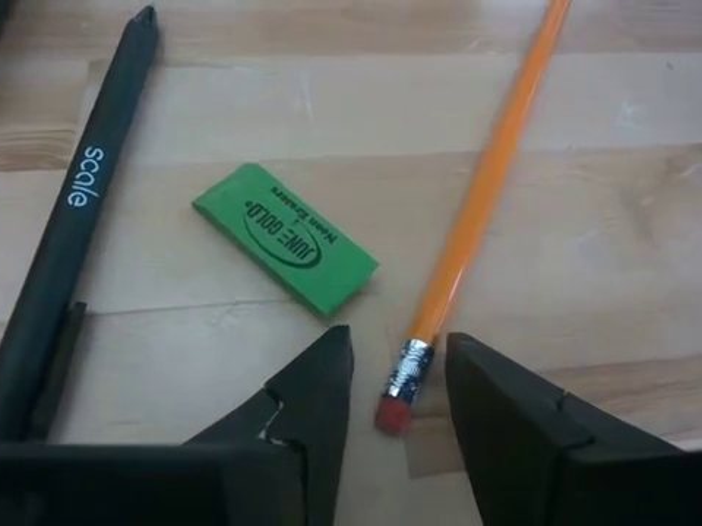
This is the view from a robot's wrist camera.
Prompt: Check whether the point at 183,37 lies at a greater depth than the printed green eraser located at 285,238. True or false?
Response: true

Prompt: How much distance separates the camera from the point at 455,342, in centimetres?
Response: Along the camera's viewing axis, the point at 455,342 is 9.8 centimetres out.

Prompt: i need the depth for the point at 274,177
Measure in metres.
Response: The distance between the lens and the point at 274,177 is 0.116 metres.

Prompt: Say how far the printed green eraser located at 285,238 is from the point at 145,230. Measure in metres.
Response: distance from the printed green eraser located at 285,238 to the point at 145,230 is roughly 0.032 metres

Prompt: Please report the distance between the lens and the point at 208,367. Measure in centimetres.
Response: The point at 208,367 has a depth from the camera of 9.5 centimetres.

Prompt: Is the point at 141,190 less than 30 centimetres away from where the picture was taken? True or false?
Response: true

